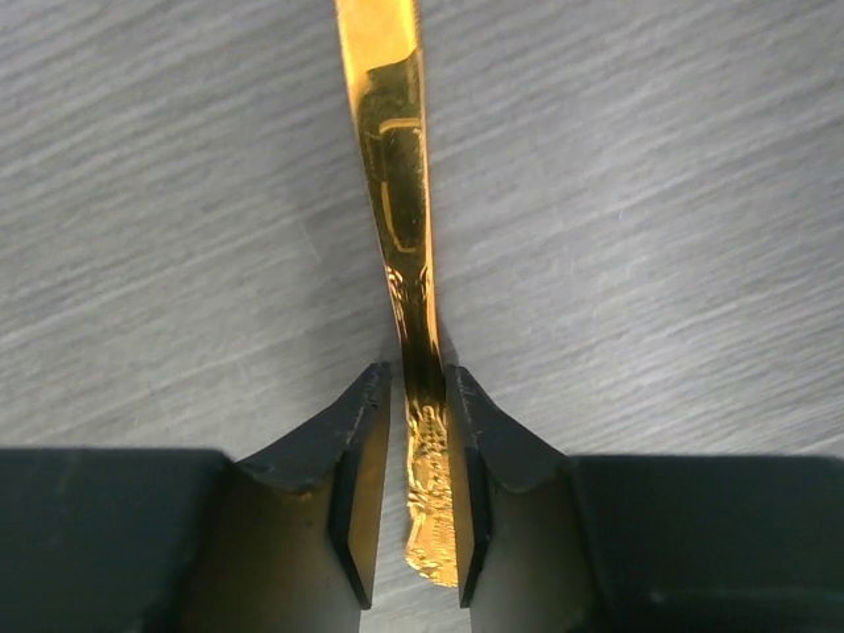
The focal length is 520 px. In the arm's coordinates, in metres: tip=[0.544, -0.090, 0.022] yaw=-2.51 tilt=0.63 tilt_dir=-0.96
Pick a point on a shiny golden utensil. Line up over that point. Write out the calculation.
Shiny golden utensil: at (379, 29)
Where the gripper would land: (414, 378)
Error right in the image ≈ -0.009 m
Error up in the image ≈ 0.091 m
Image right, in the arm's axes = (cos(yaw), sin(yaw)) = (cos(-2.51), sin(-2.51)) = (-0.807, -0.590)
Image up, in the arm's axes = (-sin(yaw), cos(yaw)) = (0.590, -0.807)
Move = error right · image right + error up · image up = -0.009 · (-0.807, -0.590) + 0.091 · (0.590, -0.807) = (0.061, -0.068) m
Goal = tip + move = (0.544, -0.090) + (0.061, -0.068) = (0.605, -0.158) m
Length of the move = √(0.061² + (-0.068)²) = 0.091 m
Already lined up (within 0.02 m)? 0.091 ≥ 0.02, so no
